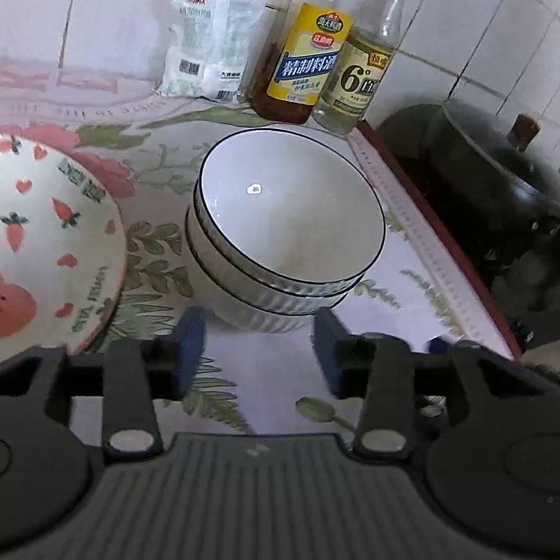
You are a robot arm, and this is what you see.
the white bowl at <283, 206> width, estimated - 11.8 centimeters
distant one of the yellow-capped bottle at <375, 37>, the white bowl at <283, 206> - the yellow-capped bottle
